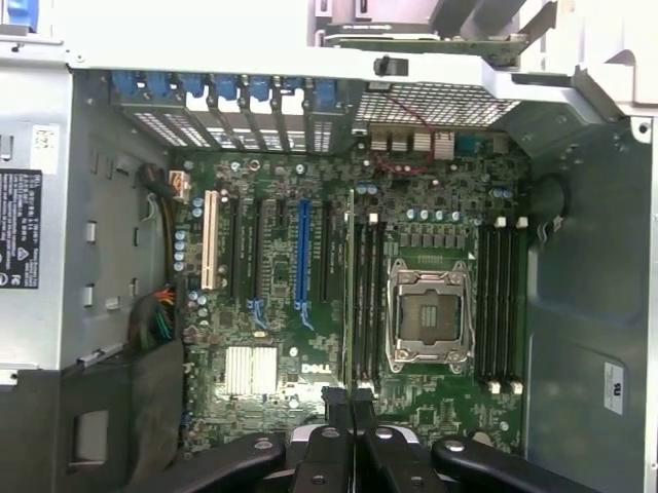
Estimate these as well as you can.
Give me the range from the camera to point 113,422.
Approx. 23.7 centimetres
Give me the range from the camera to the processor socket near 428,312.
Approx. 36.5 centimetres
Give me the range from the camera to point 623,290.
Approx. 24.7 centimetres
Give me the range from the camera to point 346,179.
Approx. 36.8 centimetres
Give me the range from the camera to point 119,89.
Approx. 24.7 centimetres
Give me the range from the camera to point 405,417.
Approx. 36.6 centimetres
